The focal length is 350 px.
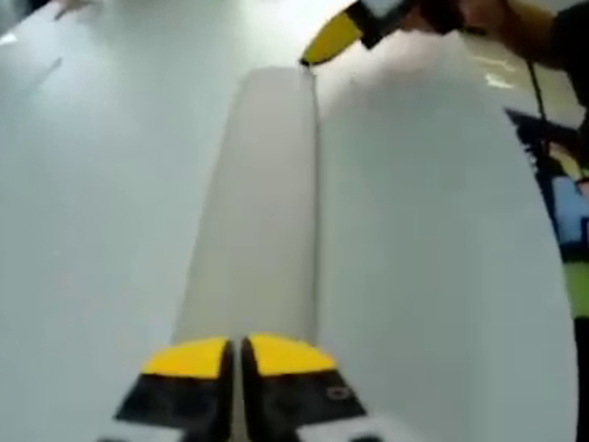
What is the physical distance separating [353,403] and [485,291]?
4.67 inches

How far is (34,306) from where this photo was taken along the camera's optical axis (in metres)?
0.16

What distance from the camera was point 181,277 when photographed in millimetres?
176

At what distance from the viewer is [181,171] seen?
0.22m

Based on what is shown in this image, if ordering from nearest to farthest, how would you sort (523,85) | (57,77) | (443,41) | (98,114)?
1. (98,114)
2. (443,41)
3. (57,77)
4. (523,85)

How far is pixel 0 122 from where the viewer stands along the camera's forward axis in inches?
12.00

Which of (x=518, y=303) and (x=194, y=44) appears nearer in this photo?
(x=518, y=303)

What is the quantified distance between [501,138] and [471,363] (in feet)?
0.57

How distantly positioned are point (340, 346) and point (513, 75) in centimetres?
211.2

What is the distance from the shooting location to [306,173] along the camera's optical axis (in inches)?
7.38

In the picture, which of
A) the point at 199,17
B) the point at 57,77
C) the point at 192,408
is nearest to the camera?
the point at 192,408

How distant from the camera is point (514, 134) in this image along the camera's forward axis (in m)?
0.23

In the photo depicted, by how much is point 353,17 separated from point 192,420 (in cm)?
28.8

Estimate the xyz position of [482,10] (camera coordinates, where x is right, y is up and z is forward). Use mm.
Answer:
(189, 188, 240)

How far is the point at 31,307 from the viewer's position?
0.16m

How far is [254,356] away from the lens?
104mm

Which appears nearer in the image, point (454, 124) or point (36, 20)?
point (454, 124)

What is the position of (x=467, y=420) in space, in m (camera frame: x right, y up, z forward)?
(0.084, -0.093, 0.123)

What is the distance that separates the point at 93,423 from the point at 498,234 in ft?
0.80

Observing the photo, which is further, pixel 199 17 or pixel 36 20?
pixel 36 20

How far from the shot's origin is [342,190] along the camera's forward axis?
0.21 m

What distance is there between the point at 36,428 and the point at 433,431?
0.20m

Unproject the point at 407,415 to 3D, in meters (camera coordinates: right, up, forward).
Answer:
(0.054, -0.087, 0.129)
